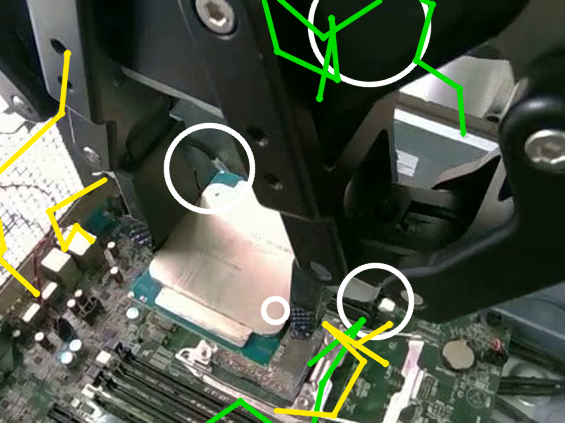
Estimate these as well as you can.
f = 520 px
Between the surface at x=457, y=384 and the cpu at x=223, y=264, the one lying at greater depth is the surface at x=457, y=384.
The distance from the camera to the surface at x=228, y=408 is 315 millimeters.
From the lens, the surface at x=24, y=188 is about 304 millimeters away.
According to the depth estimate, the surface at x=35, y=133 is 296 millimeters from the camera.
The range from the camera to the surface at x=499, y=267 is 86 millimeters.
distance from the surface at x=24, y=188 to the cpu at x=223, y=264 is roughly 211 millimeters
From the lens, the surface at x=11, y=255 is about 316 millimeters away.
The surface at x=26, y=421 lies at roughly 307 millimeters from the camera.
